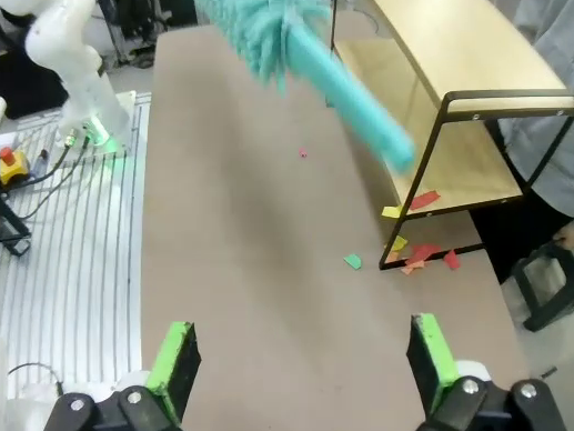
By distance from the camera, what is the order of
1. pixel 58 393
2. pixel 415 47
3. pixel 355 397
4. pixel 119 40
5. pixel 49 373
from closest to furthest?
pixel 415 47
pixel 355 397
pixel 58 393
pixel 49 373
pixel 119 40

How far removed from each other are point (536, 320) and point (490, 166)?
1131mm

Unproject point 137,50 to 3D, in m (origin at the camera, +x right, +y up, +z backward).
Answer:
(-0.970, 1.067, -2.316)

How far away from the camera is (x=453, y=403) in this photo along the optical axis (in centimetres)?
8.7

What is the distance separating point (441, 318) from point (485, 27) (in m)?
0.440

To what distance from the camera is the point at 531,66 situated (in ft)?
1.319

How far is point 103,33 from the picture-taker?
2.180 m

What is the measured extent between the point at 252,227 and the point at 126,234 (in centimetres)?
33.9

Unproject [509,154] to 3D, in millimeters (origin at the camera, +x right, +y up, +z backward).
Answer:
(484, 129, -773)

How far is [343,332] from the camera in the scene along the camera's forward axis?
587mm

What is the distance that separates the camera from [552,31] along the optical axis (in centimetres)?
57.4

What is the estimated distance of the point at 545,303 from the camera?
1288 millimetres

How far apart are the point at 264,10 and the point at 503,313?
1.932 feet

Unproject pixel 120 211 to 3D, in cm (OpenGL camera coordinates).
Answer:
(-38.6, 0.8, -87.4)

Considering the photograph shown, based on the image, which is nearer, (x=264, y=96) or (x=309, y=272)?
(x=309, y=272)

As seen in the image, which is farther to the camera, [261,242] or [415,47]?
[261,242]

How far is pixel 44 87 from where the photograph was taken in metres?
2.037

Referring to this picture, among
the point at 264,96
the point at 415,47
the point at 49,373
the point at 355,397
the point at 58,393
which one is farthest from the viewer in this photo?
the point at 264,96

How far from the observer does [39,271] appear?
2.582 ft

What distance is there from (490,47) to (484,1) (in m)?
0.149

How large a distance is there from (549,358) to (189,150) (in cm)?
155.0

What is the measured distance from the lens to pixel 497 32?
1.447 ft

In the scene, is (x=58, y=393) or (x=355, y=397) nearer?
(x=355, y=397)
